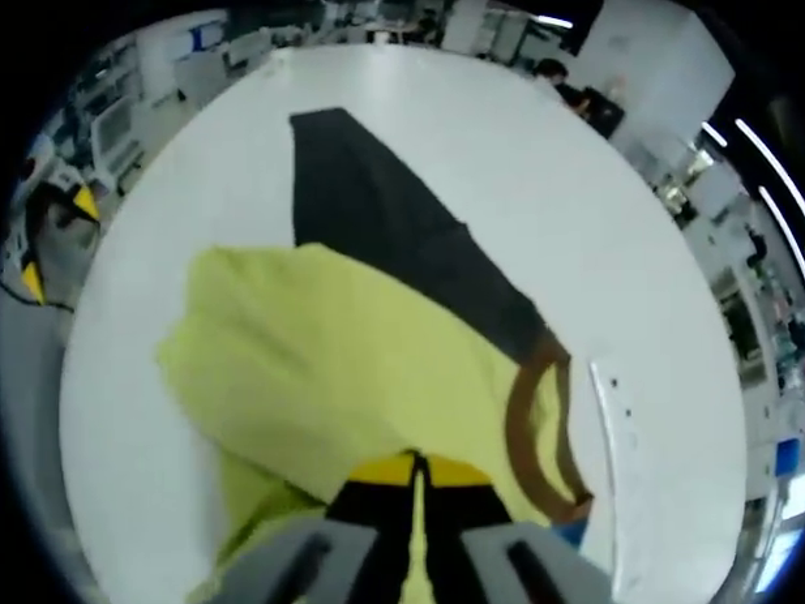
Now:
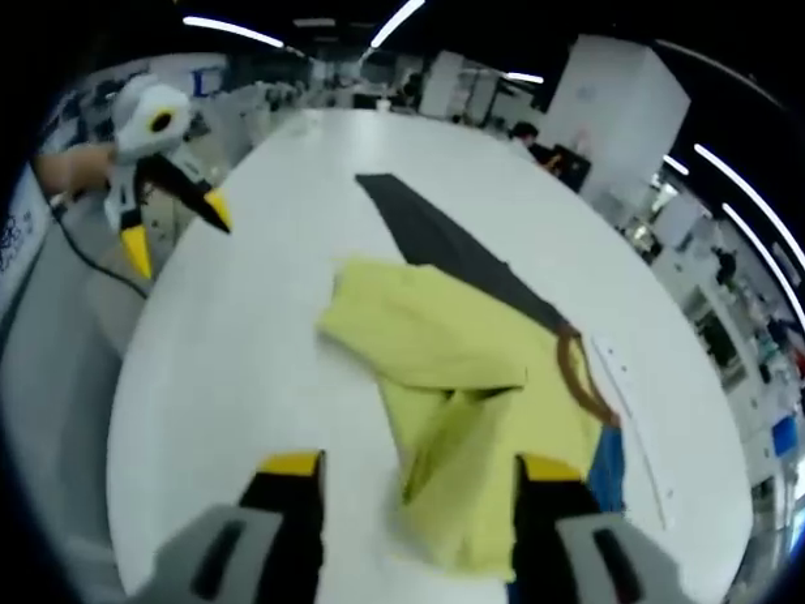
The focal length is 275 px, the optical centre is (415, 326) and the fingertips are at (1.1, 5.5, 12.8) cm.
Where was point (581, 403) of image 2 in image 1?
[526, 494]
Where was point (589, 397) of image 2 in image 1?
[546, 479]
